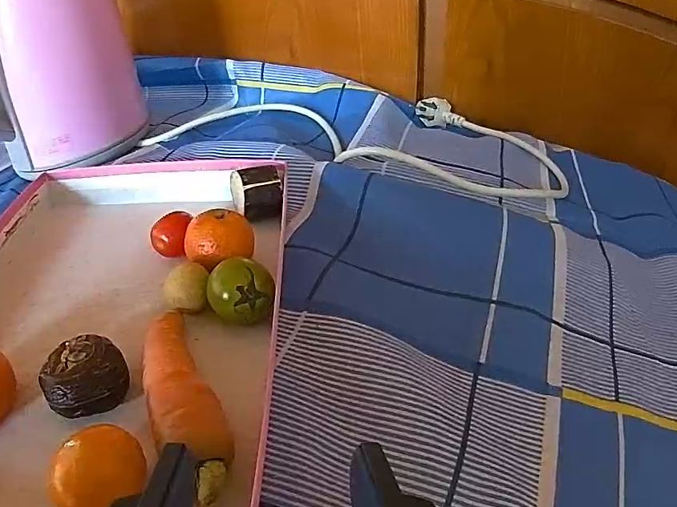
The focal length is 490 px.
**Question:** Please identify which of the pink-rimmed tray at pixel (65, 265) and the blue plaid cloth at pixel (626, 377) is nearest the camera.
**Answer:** The blue plaid cloth.

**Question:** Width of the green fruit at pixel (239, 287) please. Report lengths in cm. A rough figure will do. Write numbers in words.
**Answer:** Three centimetres.

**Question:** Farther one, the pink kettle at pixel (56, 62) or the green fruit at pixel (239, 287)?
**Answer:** The pink kettle.

